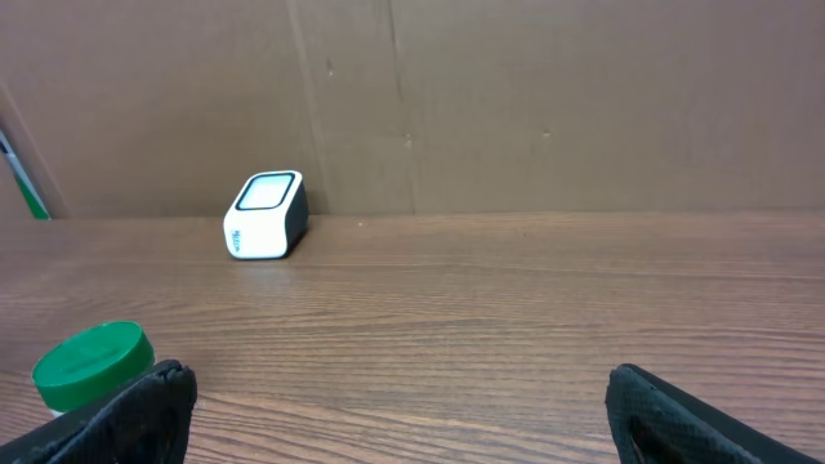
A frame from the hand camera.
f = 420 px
Locate the scanner in 3D relative to the camera. Output x, y, z in inches, where the axes are x right, y down, z forward. -> (-7.4, -0.8, 21.8)
Using the camera axes x right, y down, z forward, what are the x, y, z coordinates of the jar in inches? -> (-8.4, 3.6, 10.9)
